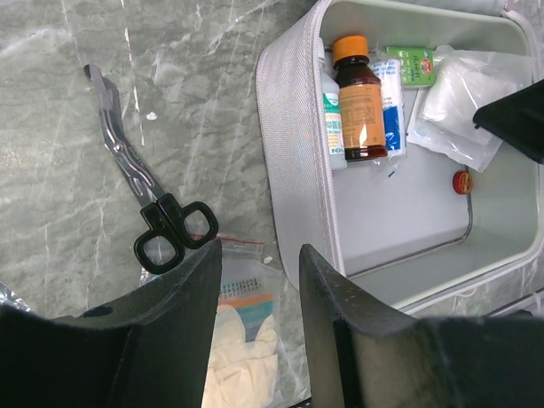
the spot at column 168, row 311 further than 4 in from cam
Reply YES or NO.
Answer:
NO
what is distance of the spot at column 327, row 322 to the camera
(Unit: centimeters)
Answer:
7.4 cm
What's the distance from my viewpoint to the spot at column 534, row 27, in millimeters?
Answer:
468 mm
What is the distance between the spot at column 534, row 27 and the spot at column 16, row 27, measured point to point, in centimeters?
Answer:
58.8 cm
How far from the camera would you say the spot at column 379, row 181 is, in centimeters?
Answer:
33.2 cm
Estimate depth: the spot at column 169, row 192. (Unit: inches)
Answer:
10.0 in
